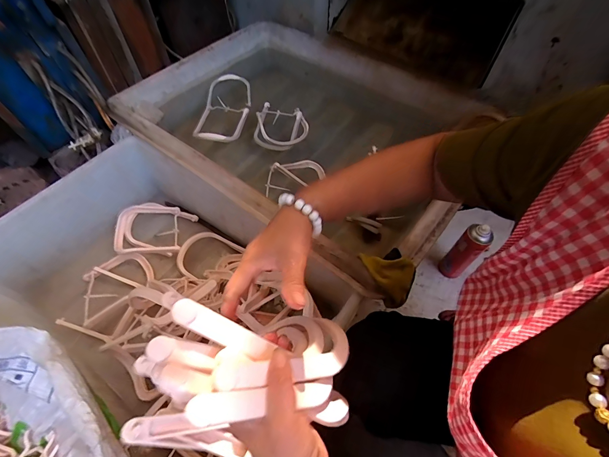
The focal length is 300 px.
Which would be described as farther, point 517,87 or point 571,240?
point 517,87

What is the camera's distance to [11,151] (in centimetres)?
105.8

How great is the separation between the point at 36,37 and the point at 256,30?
915 mm

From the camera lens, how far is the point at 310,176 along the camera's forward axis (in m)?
0.998

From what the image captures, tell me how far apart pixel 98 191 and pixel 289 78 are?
3.322 feet

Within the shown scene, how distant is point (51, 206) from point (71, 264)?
195mm

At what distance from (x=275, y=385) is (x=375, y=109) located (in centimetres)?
135.7

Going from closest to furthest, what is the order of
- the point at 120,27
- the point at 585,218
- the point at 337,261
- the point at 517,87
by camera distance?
the point at 585,218
the point at 337,261
the point at 517,87
the point at 120,27

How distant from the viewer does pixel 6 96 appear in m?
0.938

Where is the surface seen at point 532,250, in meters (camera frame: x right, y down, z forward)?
(0.183, 0.018, 0.238)

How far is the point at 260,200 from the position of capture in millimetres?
777

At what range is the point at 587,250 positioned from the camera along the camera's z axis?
0.201 metres

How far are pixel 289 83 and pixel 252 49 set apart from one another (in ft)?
0.936

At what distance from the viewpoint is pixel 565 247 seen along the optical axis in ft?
0.690

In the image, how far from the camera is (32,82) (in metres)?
0.947

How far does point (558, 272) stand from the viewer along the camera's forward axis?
21.9 cm

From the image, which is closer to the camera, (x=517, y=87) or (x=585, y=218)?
(x=585, y=218)

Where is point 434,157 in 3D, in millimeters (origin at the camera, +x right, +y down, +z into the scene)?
(171, -93, 391)

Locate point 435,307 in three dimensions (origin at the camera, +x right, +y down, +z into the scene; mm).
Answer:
(384, 232, 872)

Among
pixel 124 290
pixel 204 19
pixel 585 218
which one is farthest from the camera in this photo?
pixel 204 19

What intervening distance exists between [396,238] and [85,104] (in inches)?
47.02

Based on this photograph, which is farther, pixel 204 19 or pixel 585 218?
pixel 204 19

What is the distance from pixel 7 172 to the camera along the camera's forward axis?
104.4cm
